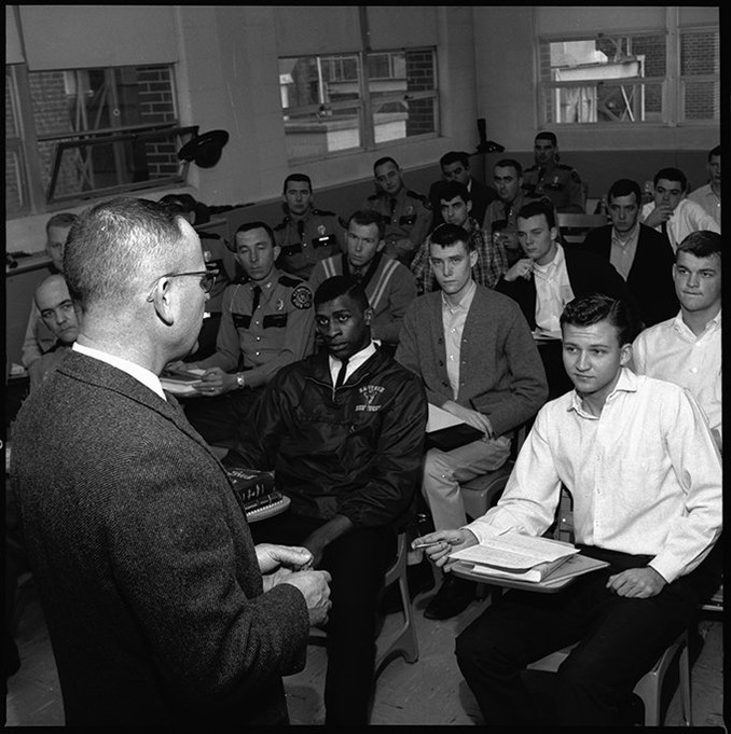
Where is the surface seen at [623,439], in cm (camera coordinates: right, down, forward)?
(76, 21, 281)

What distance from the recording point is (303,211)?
7.45 m

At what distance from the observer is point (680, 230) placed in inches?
246

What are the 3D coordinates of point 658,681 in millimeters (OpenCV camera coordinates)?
(772, 831, 2529)

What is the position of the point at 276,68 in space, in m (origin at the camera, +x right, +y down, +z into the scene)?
(-0.83, -2.78, 8.92)

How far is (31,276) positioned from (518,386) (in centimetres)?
392

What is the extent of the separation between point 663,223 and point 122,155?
165 inches

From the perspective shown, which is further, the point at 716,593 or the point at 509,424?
the point at 509,424

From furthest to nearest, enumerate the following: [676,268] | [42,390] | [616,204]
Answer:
[616,204]
[676,268]
[42,390]

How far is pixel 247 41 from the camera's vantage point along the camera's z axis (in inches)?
338

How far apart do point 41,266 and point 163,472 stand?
5477 millimetres

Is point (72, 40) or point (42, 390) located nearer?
point (42, 390)

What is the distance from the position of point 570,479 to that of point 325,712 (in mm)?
1096

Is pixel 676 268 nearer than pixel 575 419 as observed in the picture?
No

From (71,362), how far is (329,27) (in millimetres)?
8769

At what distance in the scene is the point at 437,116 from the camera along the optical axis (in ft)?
37.3

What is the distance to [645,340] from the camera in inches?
144

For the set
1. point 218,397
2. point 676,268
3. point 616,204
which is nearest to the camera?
point 676,268

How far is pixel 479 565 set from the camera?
256cm

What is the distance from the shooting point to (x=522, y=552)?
257 centimetres

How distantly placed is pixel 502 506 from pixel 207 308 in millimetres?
3338

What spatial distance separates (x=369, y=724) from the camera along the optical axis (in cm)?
300

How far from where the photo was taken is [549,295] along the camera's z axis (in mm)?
4977
